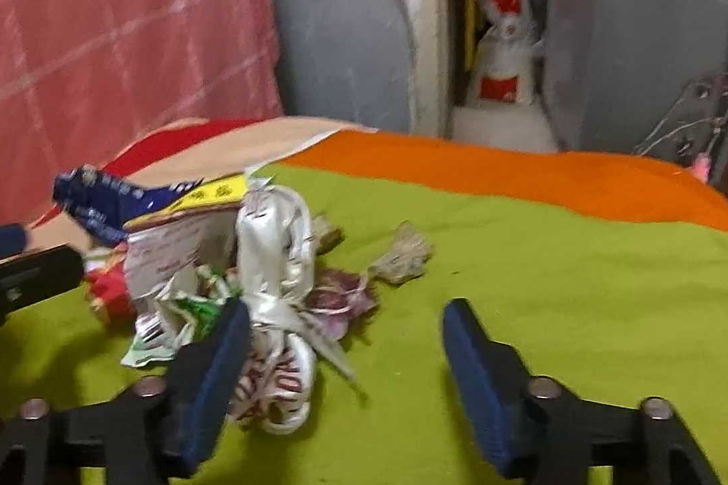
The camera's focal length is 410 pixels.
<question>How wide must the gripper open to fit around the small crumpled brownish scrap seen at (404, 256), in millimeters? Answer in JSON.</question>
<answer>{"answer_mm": 21}</answer>
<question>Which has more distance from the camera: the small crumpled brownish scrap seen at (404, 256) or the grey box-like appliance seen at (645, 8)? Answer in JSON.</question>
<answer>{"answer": "grey box-like appliance"}</answer>
